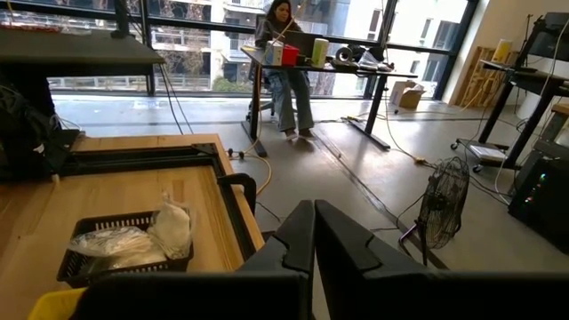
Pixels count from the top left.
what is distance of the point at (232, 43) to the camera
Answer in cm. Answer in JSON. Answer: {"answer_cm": 344}
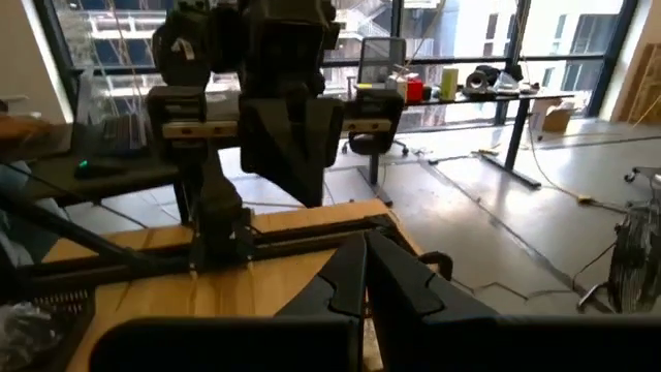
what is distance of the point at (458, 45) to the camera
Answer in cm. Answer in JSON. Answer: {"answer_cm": 374}
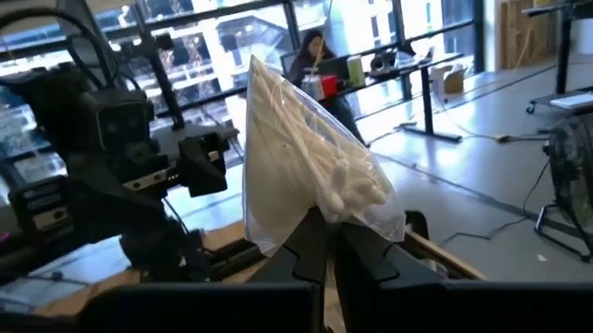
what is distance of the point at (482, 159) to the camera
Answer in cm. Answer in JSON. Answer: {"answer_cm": 243}
